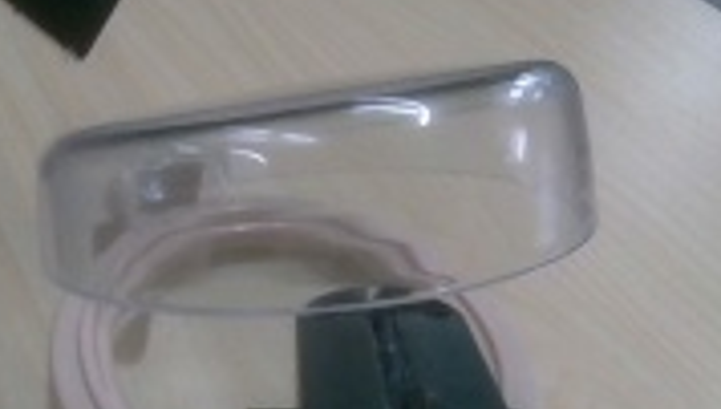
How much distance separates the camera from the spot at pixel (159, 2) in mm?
About 427 mm
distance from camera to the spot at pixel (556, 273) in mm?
About 321 mm
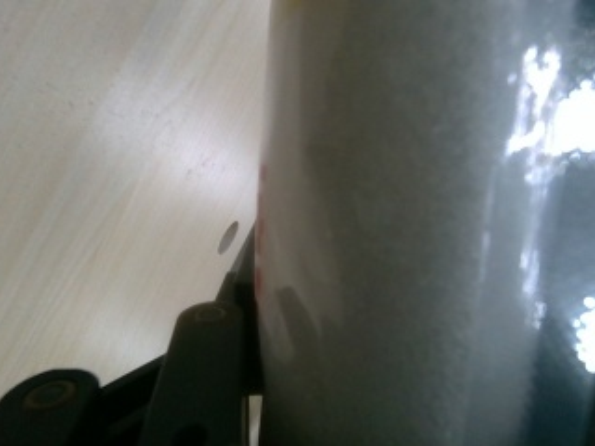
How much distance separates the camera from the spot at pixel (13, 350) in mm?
About 264 mm
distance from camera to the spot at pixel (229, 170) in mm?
About 449 mm
